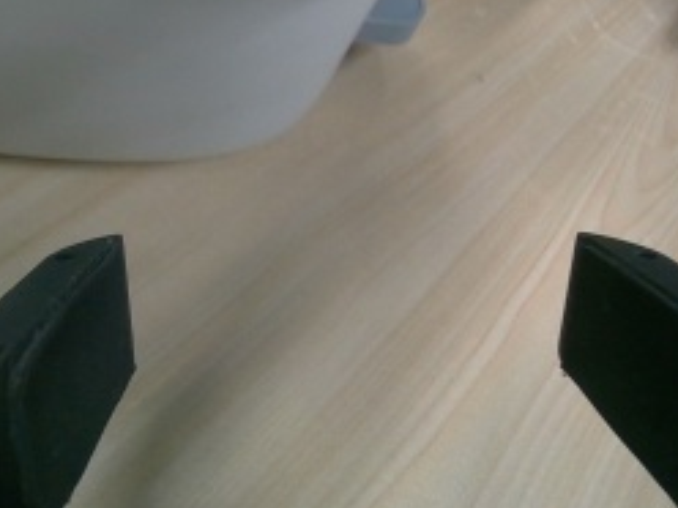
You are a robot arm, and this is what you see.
**How far back from the lens is the bin seen at (50, 28), in mm? No need to be exact. Don't use digits.**
One hundred nineteen millimetres.

**How far does point (252, 492) lie from the point of view of this shot, in mm? No need to be exact. Don't use digits.**
One hundred forty-three millimetres.

**Compare point (310, 364) with point (493, 17): which one is closer to the camera?**
Point (310, 364).

**What distance is point (668, 348) from the camera at, in mm? No need to be exact. Don't use digits.**
Eighty millimetres.

